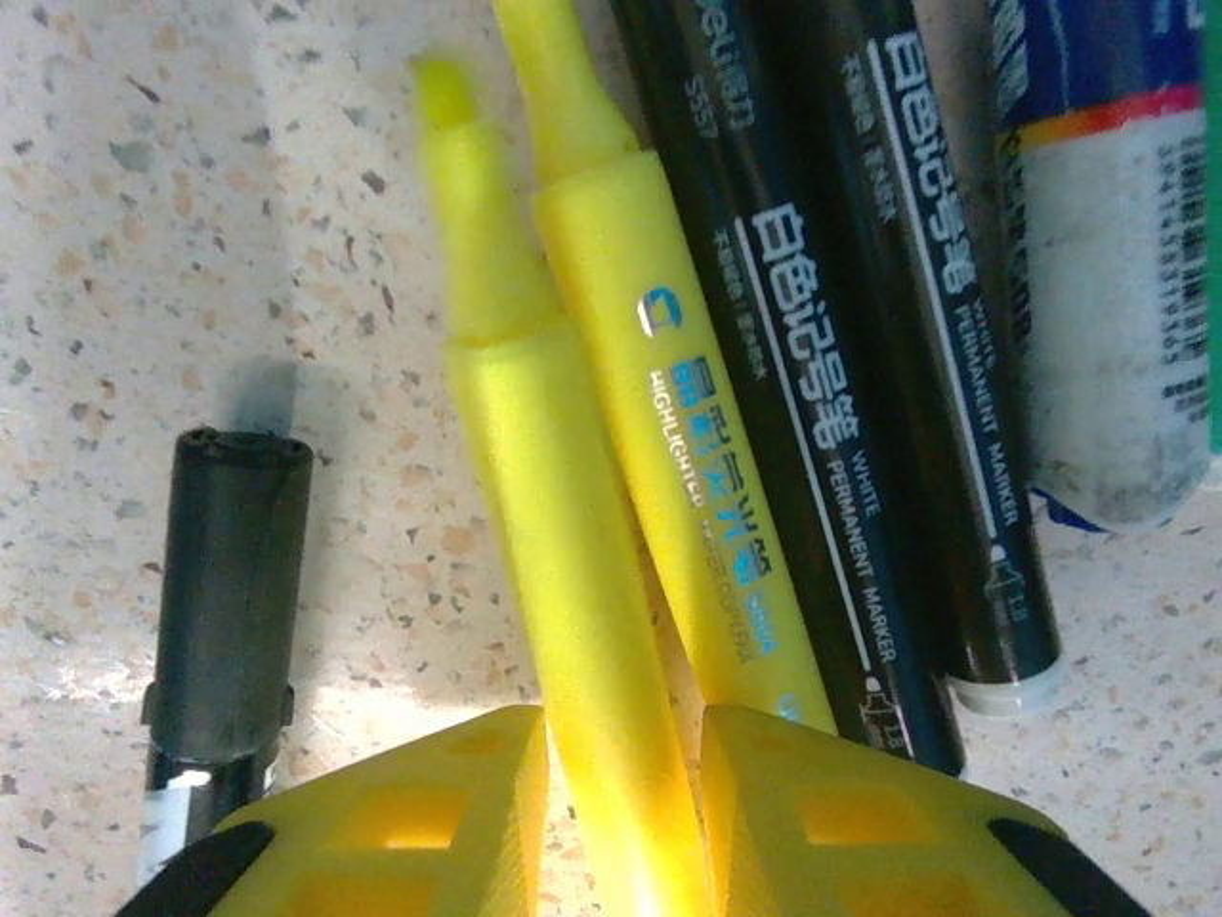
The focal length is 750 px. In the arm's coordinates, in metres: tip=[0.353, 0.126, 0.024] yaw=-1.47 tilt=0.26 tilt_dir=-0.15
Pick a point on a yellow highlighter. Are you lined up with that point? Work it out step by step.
Yellow highlighter: pixel (554, 574)
Where the gripper would land: (624, 743)
Error right in the picture ≈ -0.009 m
Error up in the picture ≈ 0.024 m
Picture right, in the arm's axes = (cos(yaw), sin(yaw)) = (cos(-1.47), sin(-1.47)) = (0.101, -0.995)
Picture up, in the arm's axes = (-sin(yaw), cos(yaw)) = (0.995, 0.101)
Move = error right × picture right + error up × picture up = -0.009 × (0.101, -0.995) + 0.024 × (0.995, 0.101) = (0.023, 0.011) m
New position = tip + move = (0.353, 0.126) + (0.023, 0.011) = (0.376, 0.137) m
Length of the move = √(0.023² + 0.011²) = 0.025 m
Lined up (within 0.02 m)? 0.025 ≥ 0.02, so no
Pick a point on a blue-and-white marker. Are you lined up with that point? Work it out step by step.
Blue-and-white marker: pixel (1117, 249)
Where the gripper would land: (624, 743)
Error right in the picture ≈ 0.050 m
Error up in the picture ≈ 0.058 m
Picture right, in the arm's axes = (cos(yaw), sin(yaw)) = (cos(-1.47), sin(-1.47)) = (0.101, -0.995)
Picture up, in the arm's axes = (-sin(yaw), cos(yaw)) = (0.995, 0.101)
Move = error right × picture right + error up × picture up = 0.050 × (0.101, -0.995) + 0.058 × (0.995, 0.101) = (0.063, -0.044) m
New position = tip + move = (0.353, 0.126) + (0.063, -0.044) = (0.416, 0.082) m
Length of the move = √(0.063² + (-0.044)²) = 0.077 m
Lined up (within 0.02 m)? 0.077 ≥ 0.02, so no
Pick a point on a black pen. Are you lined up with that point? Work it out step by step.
Black pen: pixel (230, 574)
Where the gripper would land: (624, 743)
Error right in the picture ≈ -0.046 m
Error up in the picture ≈ 0.023 m
Picture right, in the arm's axes = (cos(yaw), sin(yaw)) = (cos(-1.47), sin(-1.47)) = (0.101, -0.995)
Picture up, in the arm's axes = (-sin(yaw), cos(yaw)) = (0.995, 0.101)
Move = error right × picture right + error up × picture up = -0.046 × (0.101, -0.995) + 0.023 × (0.995, 0.101) = (0.018, 0.048) m
New position = tip + move = (0.353, 0.126) + (0.018, 0.048) = (0.371, 0.174) m
Length of the move = √(0.018² + 0.048²) = 0.051 m
Lined up (within 0.02 m)? 0.051 ≥ 0.02, so no
